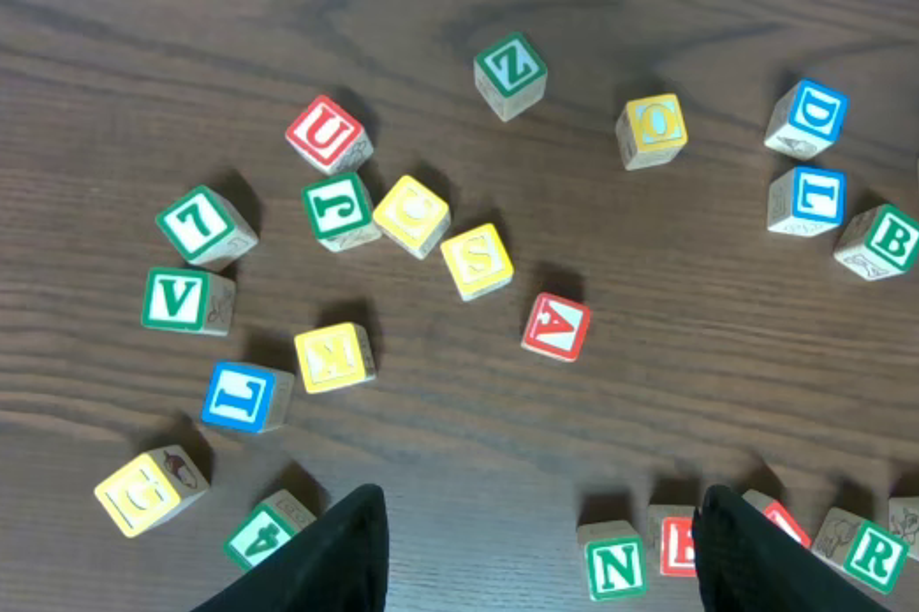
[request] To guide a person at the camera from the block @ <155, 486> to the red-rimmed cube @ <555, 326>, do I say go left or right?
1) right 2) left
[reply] 1)
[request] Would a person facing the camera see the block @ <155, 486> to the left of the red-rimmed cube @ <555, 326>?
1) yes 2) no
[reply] 2)
